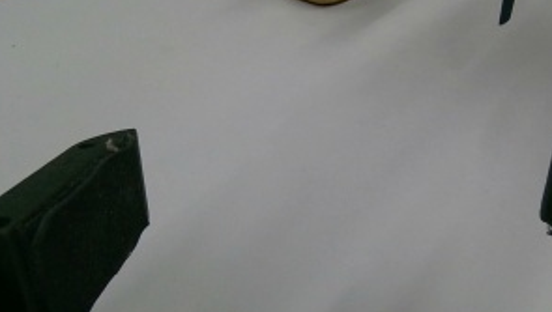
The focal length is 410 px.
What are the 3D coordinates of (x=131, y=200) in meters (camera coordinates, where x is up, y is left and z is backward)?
(-0.009, 0.029, -0.085)

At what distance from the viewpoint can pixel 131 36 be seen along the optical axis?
0.903 feet

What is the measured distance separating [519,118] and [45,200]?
23.2 cm

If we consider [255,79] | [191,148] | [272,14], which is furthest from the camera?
[272,14]

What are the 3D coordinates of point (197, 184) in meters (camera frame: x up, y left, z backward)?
(-0.013, 0.036, -0.192)

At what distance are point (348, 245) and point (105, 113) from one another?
14.7 centimetres

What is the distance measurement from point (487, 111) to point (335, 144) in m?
0.094

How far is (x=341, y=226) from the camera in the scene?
0.175m

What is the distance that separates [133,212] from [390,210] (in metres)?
0.124

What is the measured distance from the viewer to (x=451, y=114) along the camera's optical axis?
22.0 centimetres

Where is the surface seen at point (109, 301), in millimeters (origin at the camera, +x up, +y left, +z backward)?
(-54, 61, -157)

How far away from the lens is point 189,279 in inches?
6.35

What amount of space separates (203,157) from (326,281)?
0.086 meters

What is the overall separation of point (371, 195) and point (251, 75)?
0.352 feet

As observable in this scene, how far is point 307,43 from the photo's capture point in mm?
268

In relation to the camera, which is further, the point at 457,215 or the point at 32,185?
the point at 457,215

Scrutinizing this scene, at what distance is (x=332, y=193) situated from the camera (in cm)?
18.7

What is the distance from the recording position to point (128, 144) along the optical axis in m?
0.084

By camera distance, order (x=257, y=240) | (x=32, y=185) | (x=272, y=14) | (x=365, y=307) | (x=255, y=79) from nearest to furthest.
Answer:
(x=32, y=185), (x=365, y=307), (x=257, y=240), (x=255, y=79), (x=272, y=14)

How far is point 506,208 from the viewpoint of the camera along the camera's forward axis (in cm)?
17.8

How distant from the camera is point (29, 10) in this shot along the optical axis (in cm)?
29.9

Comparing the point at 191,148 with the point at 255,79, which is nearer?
the point at 191,148

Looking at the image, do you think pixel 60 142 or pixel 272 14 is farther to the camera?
pixel 272 14
